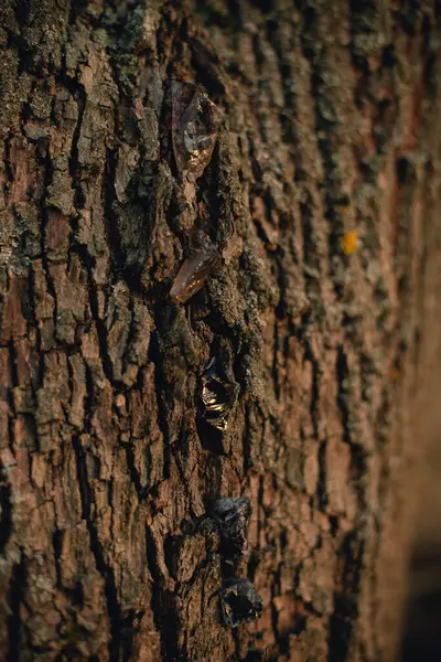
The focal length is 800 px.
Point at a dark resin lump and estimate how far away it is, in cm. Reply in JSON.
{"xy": [193, 128], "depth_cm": 36.5}
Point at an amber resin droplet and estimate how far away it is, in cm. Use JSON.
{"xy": [195, 271], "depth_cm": 35.8}
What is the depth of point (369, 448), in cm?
42.0
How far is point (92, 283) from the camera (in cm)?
34.9
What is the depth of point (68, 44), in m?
0.358
